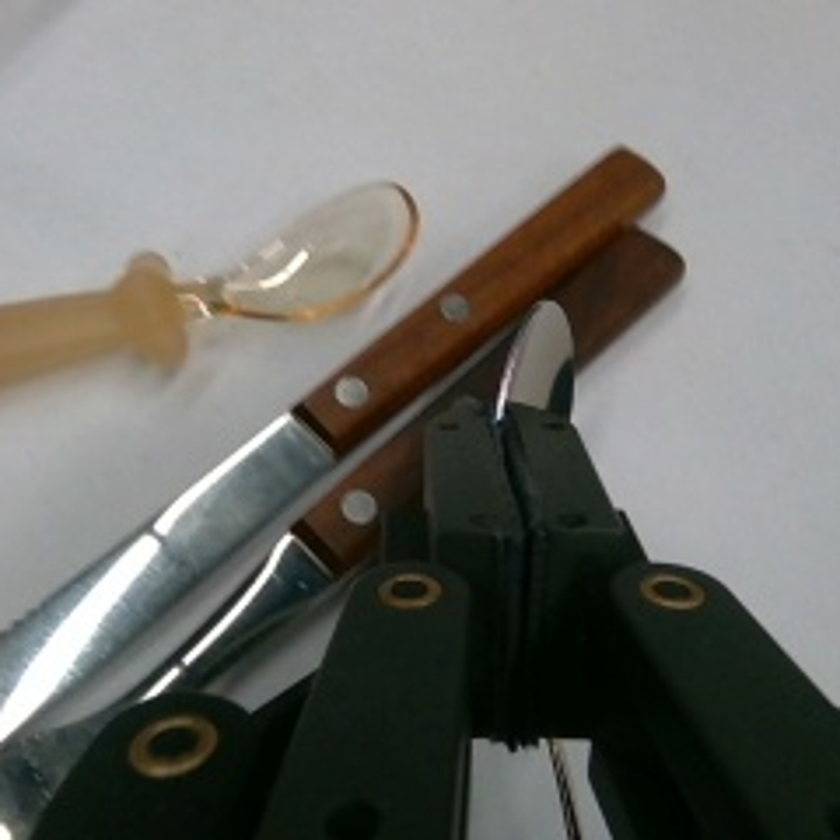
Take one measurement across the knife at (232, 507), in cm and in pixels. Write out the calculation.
Actual span ≈ 1.4 cm
Edge pixels: (207, 476), (253, 534)
Apparent span = sqrt((253 - 207)^2 + (534 - 476)^2) = 74 px
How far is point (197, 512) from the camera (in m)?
0.133
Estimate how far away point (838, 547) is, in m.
0.143
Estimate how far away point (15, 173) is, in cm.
17.4
